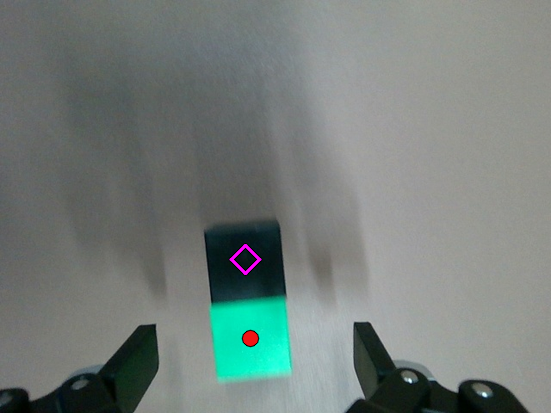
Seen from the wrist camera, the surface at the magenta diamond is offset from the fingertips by 0.003 metres to the left.
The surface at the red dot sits 0.024 metres from the gripper's fingertips.
